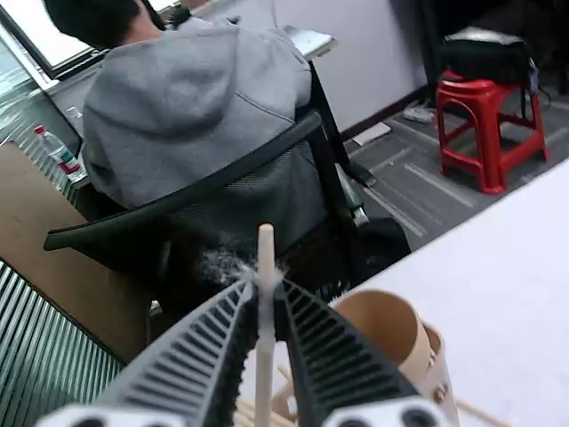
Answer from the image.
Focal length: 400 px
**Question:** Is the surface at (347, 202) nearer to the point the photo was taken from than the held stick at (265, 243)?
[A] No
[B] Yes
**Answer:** A

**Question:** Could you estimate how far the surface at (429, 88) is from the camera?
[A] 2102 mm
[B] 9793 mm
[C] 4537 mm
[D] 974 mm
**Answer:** A

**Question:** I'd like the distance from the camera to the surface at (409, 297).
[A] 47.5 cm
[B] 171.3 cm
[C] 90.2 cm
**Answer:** A

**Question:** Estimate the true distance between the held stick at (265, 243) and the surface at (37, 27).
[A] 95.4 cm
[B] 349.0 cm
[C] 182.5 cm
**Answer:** C

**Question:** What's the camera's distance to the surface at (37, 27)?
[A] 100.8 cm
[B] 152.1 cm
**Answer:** B

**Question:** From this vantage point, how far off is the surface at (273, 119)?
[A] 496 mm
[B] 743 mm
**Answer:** B

